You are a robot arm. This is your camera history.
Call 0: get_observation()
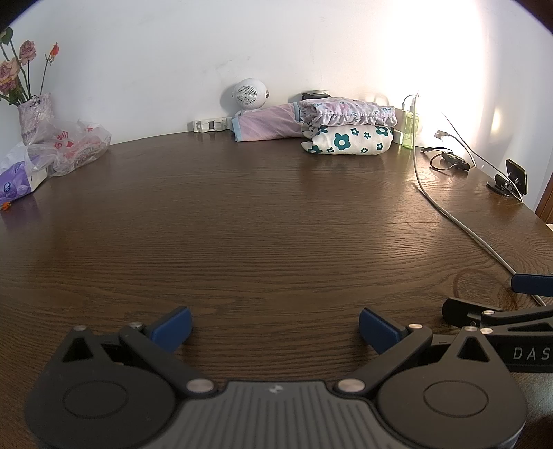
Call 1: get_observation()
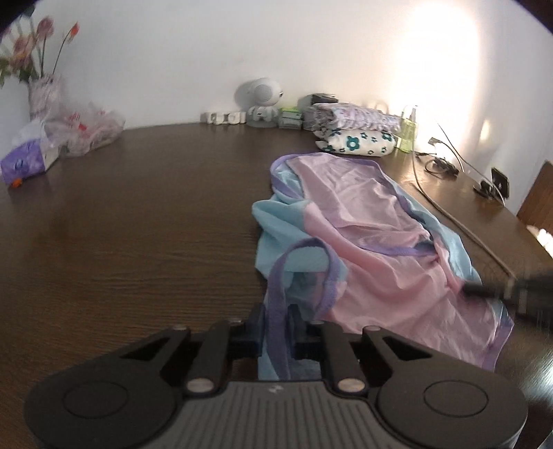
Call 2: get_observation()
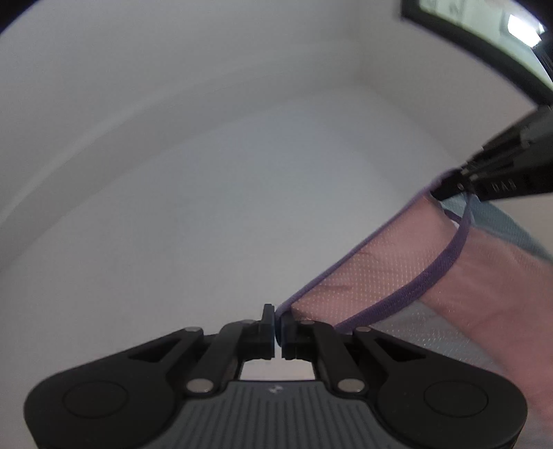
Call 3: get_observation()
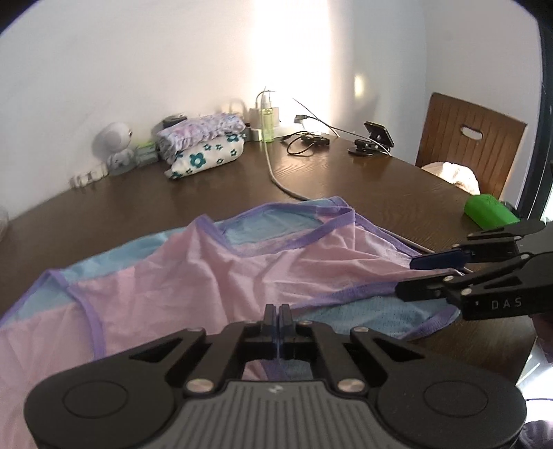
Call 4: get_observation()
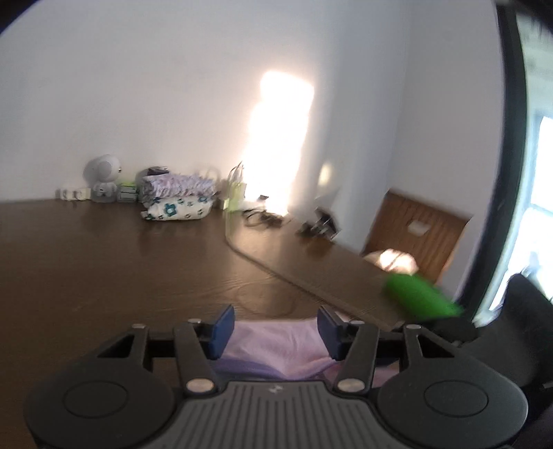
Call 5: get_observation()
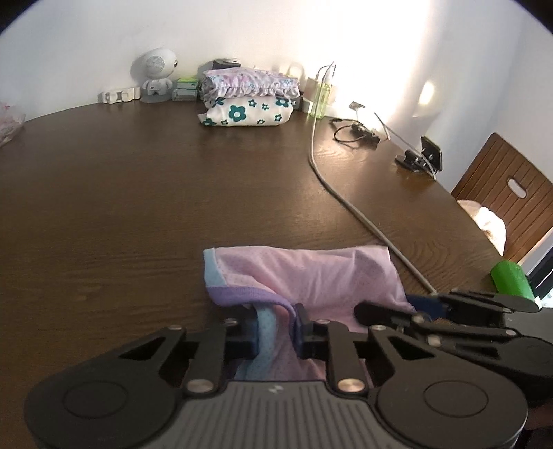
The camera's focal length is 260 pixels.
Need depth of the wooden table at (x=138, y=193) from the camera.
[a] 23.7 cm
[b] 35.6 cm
a
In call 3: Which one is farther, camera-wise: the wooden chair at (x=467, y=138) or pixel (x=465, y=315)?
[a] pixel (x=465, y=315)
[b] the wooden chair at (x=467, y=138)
b
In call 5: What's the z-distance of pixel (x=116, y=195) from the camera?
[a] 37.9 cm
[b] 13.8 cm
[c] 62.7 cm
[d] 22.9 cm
d
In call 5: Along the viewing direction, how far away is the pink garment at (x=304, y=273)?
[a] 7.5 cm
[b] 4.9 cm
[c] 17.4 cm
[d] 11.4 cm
c
